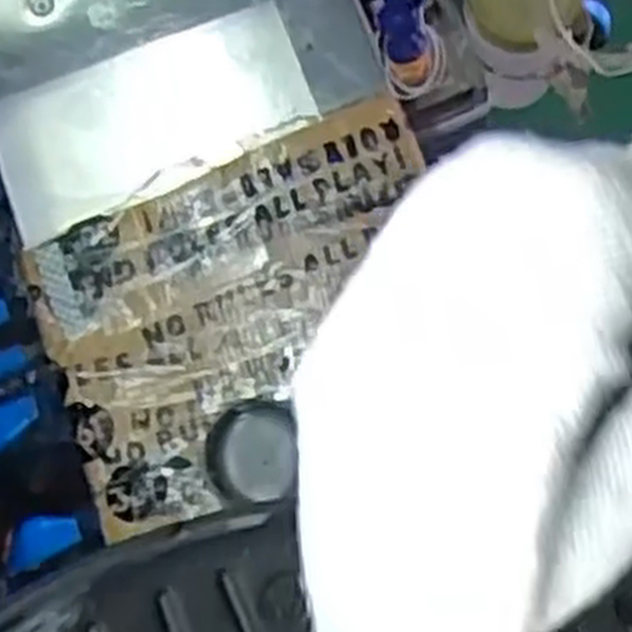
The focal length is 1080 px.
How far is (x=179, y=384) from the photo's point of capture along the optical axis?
0.63m

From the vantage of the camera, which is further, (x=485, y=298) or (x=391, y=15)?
(x=391, y=15)

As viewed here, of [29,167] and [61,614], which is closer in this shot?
[61,614]

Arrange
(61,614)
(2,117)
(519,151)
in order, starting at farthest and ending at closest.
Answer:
1. (2,117)
2. (61,614)
3. (519,151)

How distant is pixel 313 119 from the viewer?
645 mm

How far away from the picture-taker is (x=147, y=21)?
0.69m

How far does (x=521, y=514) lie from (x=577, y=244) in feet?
0.16

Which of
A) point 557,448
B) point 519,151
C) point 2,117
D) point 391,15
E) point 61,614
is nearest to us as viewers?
point 557,448

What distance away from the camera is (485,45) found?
70.4 cm

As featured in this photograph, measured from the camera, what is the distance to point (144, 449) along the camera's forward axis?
62.4 cm

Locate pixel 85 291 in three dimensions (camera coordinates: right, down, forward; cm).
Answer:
(-13.3, -1.5, 64.1)

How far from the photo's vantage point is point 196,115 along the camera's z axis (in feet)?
2.17

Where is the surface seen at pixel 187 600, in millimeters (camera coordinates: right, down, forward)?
(-29, 64, 253)

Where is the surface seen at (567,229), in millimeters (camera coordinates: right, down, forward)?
(46, -16, 195)

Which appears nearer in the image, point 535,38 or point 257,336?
point 257,336

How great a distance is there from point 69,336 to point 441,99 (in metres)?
0.28

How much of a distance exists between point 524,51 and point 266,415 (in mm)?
296

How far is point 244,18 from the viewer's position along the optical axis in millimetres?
669

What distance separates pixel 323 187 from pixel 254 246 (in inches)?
2.09

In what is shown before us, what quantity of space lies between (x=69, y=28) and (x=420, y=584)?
1.858 ft

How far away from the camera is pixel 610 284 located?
0.629ft

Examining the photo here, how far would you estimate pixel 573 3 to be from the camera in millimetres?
681

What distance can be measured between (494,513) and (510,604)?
0.053 ft
